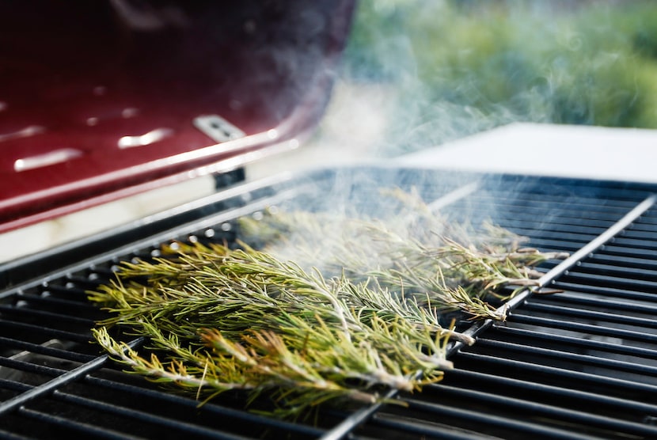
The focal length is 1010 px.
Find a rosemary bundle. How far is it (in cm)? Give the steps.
Location: (314, 305)
Edge pixels: (96, 336), (558, 257)
Apparent size = √((558 − 96)² + (336 − 257)²) = 469 px
True size ≈ 25.5 cm
Depth = focal length × true size / apparent size = 1010 × 25.5 / 469 = 54.9 cm
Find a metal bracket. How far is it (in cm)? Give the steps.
Location: (218, 128)
Edge pixels: (194, 119), (243, 137)
Apparent size = √((243 − 194)² + (137 − 119)²) = 52 px
True size ≈ 4.3 cm
Depth = focal length × true size / apparent size = 1010 × 4.3 / 52 = 83.5 cm
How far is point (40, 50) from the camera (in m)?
0.78
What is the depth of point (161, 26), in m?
0.85
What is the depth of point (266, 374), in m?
0.48
